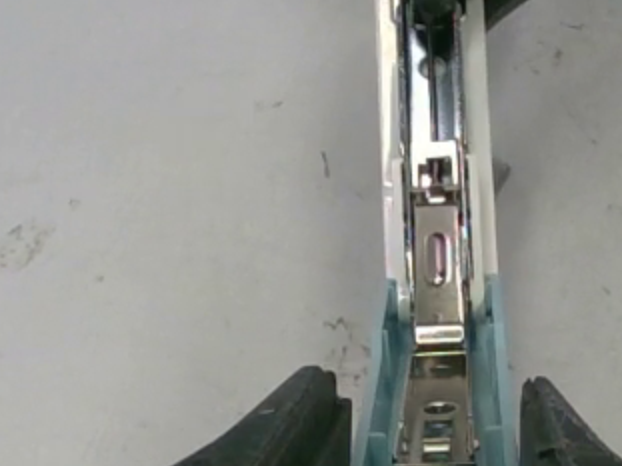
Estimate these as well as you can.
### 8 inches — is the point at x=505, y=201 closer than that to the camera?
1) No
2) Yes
1

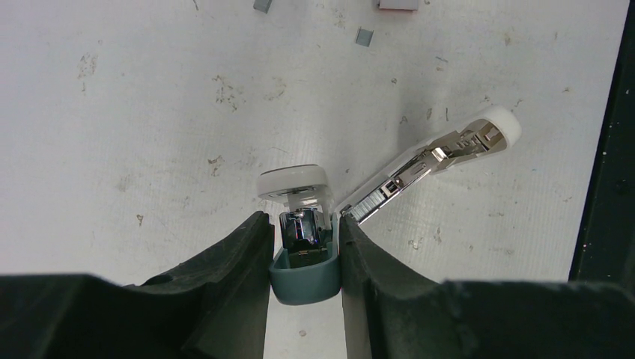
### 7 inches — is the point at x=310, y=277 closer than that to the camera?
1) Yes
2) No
1

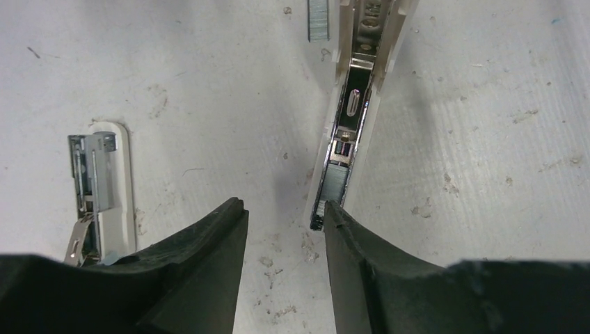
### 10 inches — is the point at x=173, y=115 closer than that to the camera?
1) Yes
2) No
1

